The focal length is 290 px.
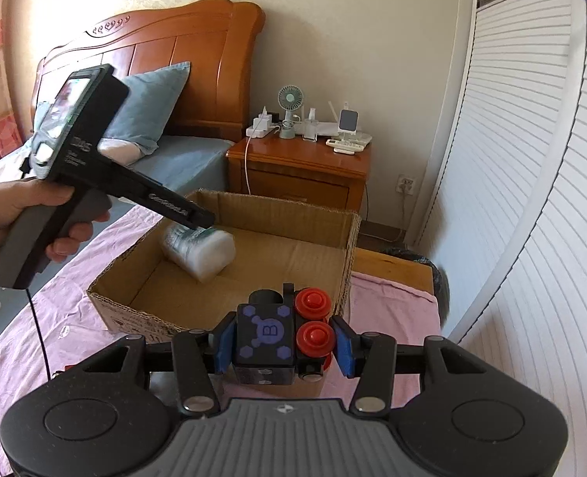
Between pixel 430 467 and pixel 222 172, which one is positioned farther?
pixel 222 172

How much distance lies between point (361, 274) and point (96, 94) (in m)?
0.37

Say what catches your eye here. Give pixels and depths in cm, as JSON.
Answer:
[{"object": "bed", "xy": [189, 160], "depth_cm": 90.9}, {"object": "cotton swab tub", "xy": [201, 251], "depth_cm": 32.6}, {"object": "toy block", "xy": [268, 339], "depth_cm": 11.2}, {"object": "nightstand", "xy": [302, 168], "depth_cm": 90.1}]

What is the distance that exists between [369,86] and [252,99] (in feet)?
1.64

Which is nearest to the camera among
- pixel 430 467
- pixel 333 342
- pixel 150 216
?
pixel 430 467

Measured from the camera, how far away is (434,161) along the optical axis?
44.33 inches

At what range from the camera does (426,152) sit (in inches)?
44.66

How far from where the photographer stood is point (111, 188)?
173mm

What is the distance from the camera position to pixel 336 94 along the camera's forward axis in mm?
1098

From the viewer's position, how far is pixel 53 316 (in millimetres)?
288

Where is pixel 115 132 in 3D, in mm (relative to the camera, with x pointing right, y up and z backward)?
(-661, 406, -884)

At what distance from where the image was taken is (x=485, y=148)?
26.77 inches

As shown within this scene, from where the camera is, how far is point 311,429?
4.7cm

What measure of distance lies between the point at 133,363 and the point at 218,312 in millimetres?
256

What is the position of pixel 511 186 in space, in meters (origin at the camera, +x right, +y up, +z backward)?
(0.495, 0.125, -0.516)

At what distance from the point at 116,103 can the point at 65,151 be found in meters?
0.04

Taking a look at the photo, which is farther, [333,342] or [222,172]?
[222,172]

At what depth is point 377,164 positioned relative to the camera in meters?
1.23
